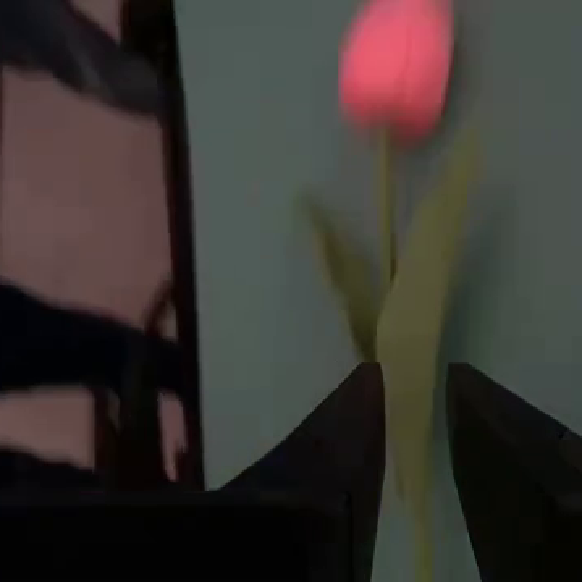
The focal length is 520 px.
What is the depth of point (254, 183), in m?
0.202
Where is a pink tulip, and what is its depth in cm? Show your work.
Position in the image: (396, 73)
Opposite edges: (339, 67), (450, 73)
Span in pixels = √((450 - 339)² + (73 - 67)²) = 111 px
Real span ≈ 3.3 cm
Depth = focal length × real span / span in pixels = 520 × 3.3 / 111 = 15.5 cm
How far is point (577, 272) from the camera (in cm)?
14.0
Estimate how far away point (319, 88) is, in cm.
19.6
